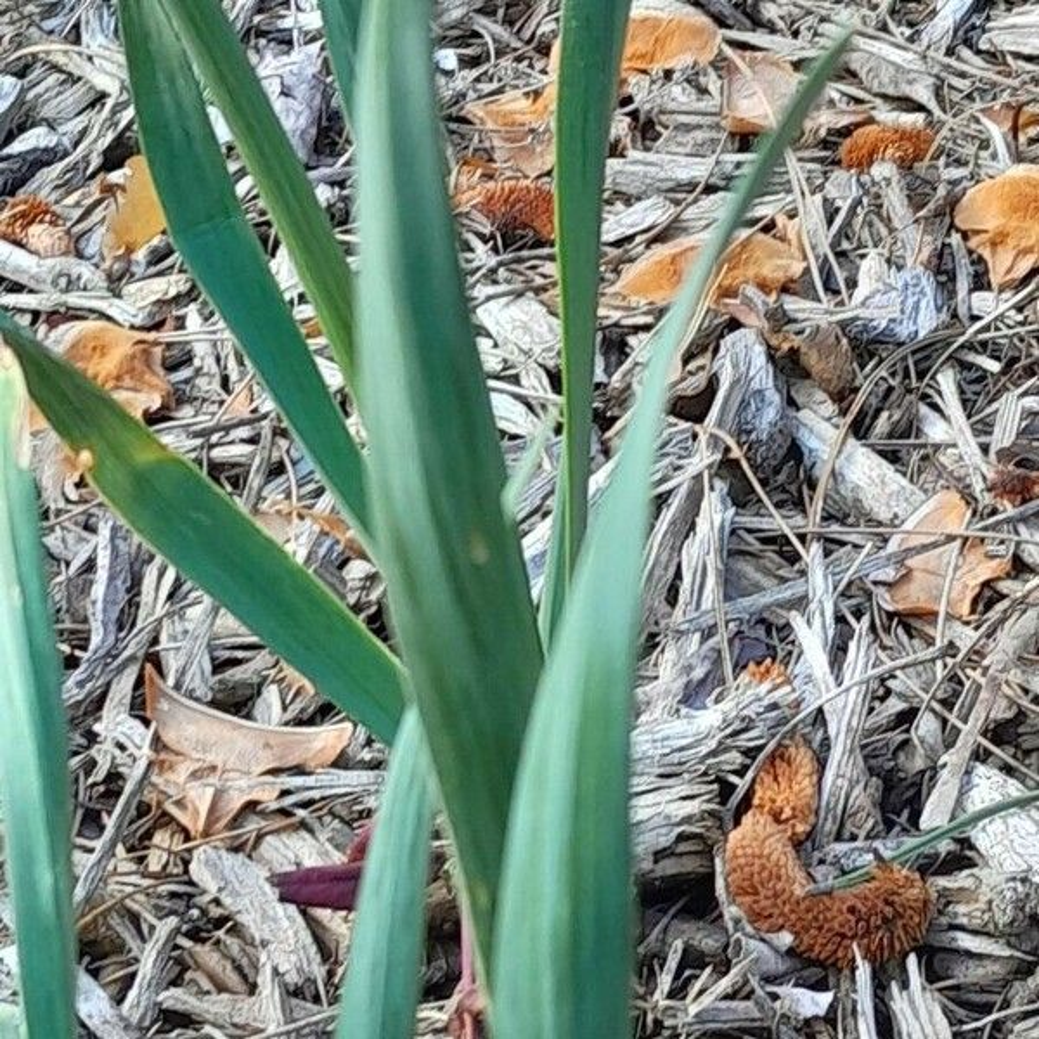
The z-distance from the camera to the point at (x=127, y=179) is 84 centimeters.
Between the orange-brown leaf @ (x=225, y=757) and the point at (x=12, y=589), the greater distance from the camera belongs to the orange-brown leaf @ (x=225, y=757).
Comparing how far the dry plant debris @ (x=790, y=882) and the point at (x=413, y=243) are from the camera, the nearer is the point at (x=413, y=243).
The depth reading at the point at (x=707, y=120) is 85 centimeters.
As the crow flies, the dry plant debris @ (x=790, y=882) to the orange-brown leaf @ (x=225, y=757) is 15 centimeters.
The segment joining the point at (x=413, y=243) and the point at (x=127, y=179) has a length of 49 centimeters.
